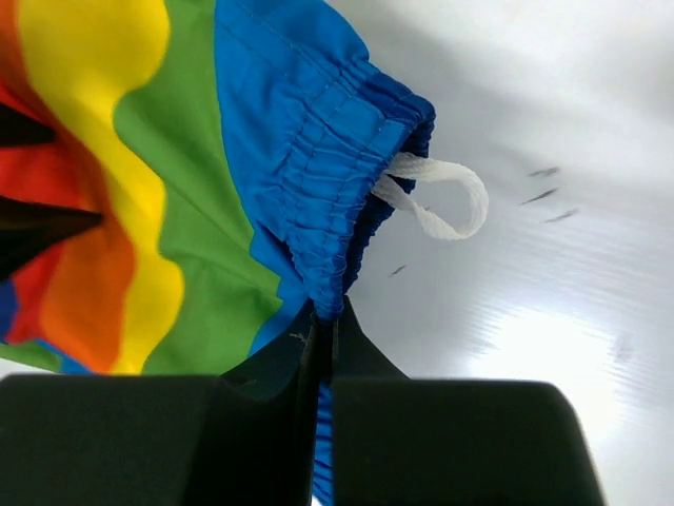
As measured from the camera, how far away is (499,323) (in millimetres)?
219

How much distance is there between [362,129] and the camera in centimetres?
10.4

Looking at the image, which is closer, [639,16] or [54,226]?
[639,16]

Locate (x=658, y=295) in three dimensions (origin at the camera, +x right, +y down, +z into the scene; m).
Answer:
(0.147, 0.022, 0.192)

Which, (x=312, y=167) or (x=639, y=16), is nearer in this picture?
(x=312, y=167)

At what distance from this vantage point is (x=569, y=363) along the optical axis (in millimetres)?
215

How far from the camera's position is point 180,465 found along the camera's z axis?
3.0 cm

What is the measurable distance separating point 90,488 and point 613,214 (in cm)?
21.5

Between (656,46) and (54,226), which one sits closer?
(656,46)

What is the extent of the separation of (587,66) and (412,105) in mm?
118

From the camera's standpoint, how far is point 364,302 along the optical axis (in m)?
0.239

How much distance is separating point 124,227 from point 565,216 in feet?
0.797

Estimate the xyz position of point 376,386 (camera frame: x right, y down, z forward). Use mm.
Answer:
(2, 11, 33)

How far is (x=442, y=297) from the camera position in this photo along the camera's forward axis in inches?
8.84

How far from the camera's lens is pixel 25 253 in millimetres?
225

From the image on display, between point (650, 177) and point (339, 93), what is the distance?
0.153 meters

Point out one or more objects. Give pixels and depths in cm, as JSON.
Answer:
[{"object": "blue gathered waistband", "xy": [316, 158], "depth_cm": 10.9}]

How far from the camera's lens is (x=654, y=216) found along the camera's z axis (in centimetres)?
18.3
